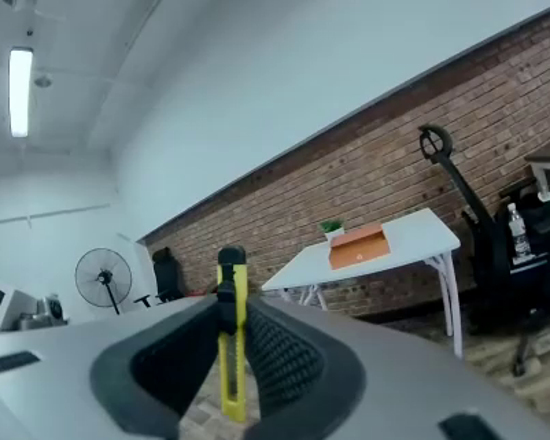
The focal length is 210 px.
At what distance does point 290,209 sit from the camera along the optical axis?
1.644 metres

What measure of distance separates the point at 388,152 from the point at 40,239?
12.866 ft

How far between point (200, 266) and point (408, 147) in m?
2.265

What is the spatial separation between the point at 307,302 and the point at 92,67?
3131 mm

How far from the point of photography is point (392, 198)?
1.294 m

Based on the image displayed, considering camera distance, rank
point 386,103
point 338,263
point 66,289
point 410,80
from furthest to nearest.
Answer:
point 66,289, point 386,103, point 410,80, point 338,263

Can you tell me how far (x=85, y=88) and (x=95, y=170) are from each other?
1.458 m

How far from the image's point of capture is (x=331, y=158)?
4.642ft

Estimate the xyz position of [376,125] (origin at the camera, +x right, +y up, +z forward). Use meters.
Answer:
(0.675, 0.587, 1.233)

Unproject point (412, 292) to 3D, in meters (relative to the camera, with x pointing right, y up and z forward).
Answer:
(0.971, -0.516, 1.362)

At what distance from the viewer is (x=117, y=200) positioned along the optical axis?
275.2 cm

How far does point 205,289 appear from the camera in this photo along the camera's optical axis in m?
2.355

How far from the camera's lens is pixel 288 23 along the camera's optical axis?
3.759ft

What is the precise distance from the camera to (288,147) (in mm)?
1398

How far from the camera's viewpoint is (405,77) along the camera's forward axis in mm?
974

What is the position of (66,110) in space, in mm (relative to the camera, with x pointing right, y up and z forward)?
(-2669, 1401, 1619)

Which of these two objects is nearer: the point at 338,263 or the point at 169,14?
the point at 338,263

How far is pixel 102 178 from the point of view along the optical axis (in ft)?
8.573

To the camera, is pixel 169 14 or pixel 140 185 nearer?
pixel 169 14

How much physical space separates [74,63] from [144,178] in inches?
65.62

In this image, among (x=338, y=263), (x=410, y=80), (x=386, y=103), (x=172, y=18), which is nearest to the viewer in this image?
(x=338, y=263)

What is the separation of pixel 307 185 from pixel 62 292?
3263 mm

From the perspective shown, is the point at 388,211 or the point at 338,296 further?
the point at 338,296
